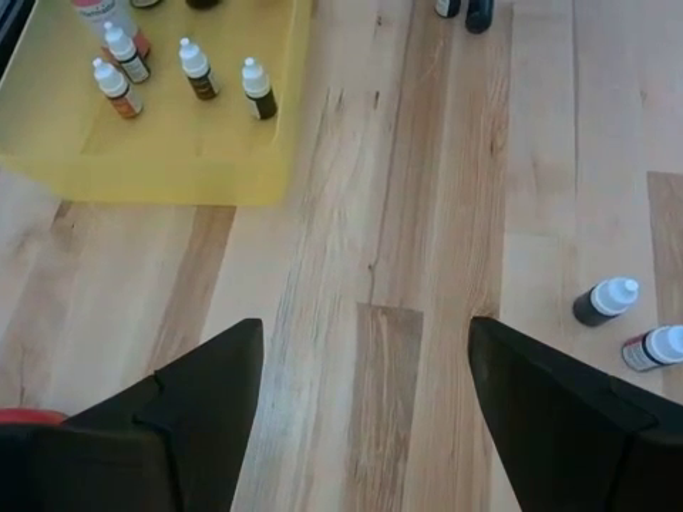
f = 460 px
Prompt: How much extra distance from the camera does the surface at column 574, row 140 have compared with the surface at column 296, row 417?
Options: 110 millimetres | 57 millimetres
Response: 57 millimetres

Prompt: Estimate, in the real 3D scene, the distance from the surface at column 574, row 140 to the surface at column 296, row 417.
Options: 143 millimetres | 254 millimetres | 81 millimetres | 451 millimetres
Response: 254 millimetres

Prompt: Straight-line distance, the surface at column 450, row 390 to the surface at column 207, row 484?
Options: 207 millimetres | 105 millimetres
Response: 207 millimetres

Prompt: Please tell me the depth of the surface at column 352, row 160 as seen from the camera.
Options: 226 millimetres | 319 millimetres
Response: 319 millimetres

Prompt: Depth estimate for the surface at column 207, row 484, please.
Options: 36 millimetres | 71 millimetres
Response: 71 millimetres

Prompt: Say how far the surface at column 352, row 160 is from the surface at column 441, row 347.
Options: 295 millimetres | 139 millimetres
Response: 139 millimetres

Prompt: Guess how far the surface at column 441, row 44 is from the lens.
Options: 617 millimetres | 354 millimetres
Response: 354 millimetres

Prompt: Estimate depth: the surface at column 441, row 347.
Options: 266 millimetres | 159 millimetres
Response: 266 millimetres

